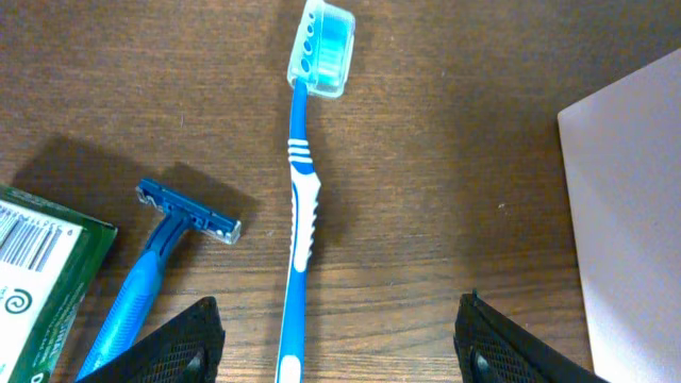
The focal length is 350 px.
If the toothbrush at (325, 37) were moved halfway toward the blue razor at (187, 214), would it then be right of the blue razor at (187, 214) in the camera's view?
Answer: yes
A curtain is raised over the photo from its bottom edge. Which of the toothbrush at (325, 37) or the blue razor at (187, 214) gets covered first?
Answer: the blue razor
Packing a shelf left to right in the order shown in the photo, does the blue razor at (187, 214) go in before or after the toothbrush at (325, 37)?
Answer: before
